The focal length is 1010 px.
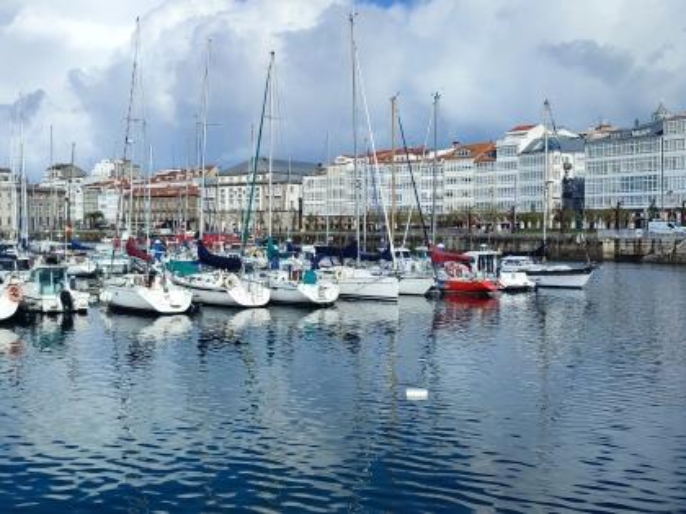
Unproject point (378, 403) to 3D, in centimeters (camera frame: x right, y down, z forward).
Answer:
(92, 385, 2655)

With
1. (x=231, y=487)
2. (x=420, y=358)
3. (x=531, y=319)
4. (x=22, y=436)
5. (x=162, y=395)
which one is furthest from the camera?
(x=531, y=319)

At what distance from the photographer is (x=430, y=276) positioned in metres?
60.3

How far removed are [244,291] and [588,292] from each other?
25555 millimetres

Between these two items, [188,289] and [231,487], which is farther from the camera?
[188,289]

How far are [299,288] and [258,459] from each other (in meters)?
32.1

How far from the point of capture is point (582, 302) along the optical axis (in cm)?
5862

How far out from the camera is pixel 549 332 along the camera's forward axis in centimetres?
4356

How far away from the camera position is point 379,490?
61.2 feet

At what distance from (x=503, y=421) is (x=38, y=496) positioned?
1110 centimetres

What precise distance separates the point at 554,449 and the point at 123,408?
11.2 meters

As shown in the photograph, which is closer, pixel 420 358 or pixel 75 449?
pixel 75 449

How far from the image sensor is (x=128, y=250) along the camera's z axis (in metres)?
59.3

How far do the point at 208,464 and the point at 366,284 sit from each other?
36099mm

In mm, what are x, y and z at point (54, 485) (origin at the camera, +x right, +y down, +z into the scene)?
(-5400, 4283, 18965)

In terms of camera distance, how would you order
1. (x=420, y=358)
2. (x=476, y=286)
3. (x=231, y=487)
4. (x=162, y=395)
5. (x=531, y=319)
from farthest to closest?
(x=476, y=286) → (x=531, y=319) → (x=420, y=358) → (x=162, y=395) → (x=231, y=487)

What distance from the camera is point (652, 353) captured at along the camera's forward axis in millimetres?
36385

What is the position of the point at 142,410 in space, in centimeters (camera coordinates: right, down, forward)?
(-511, 392, 2587)

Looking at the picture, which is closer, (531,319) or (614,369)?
(614,369)

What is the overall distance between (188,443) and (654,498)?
9.86 m

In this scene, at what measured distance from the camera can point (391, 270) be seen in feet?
204

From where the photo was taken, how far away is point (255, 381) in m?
30.2

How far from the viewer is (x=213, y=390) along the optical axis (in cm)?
2866
